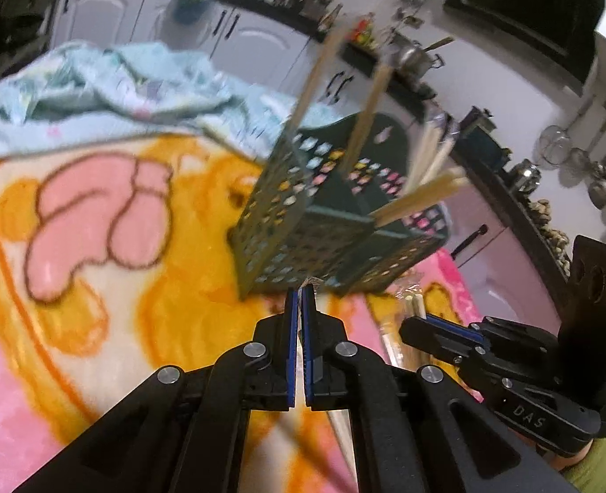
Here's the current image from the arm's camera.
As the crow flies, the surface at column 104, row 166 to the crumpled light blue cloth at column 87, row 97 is 11.1 cm.
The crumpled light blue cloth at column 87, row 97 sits 20.9 cm from the camera.
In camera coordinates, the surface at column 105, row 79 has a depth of 22.5 cm.
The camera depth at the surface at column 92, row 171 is 19.8 cm.
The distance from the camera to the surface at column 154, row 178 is 23.8 cm.
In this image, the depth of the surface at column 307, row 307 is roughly 10.5 cm.
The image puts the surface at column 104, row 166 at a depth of 21.0 cm.
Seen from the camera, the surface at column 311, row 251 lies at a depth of 19.2 cm.
